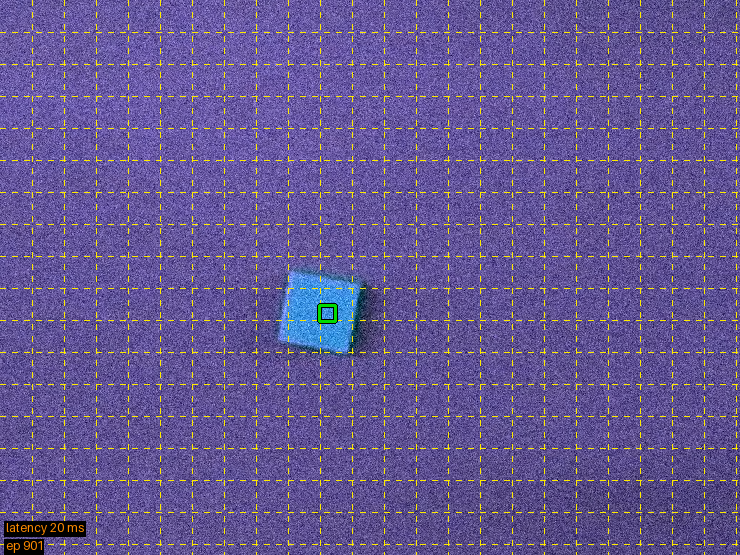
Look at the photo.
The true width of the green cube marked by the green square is 4 cm.
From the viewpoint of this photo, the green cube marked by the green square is 57 cm away.
